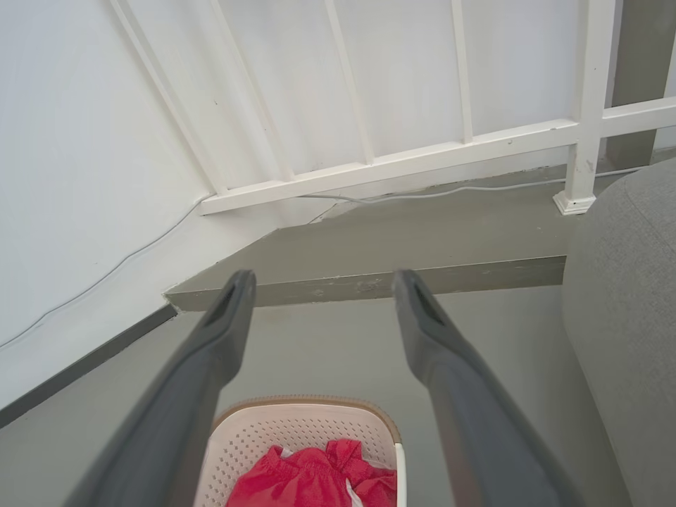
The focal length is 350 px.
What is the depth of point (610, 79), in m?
0.737
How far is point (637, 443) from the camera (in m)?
0.284
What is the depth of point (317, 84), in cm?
86.8
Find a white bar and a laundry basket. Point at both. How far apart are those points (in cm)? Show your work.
White bar: pixel (551, 134), depth ≈ 60.9 cm
Laundry basket: pixel (298, 423), depth ≈ 49.8 cm
Offset across the image ≈ 64.3 cm
Depth offset = 60.9 - 49.8 = 11.1 cm
Total distance = √(offset across the image² + depth offset²) = √(64.3² + 11.1²) = 65.3 cm
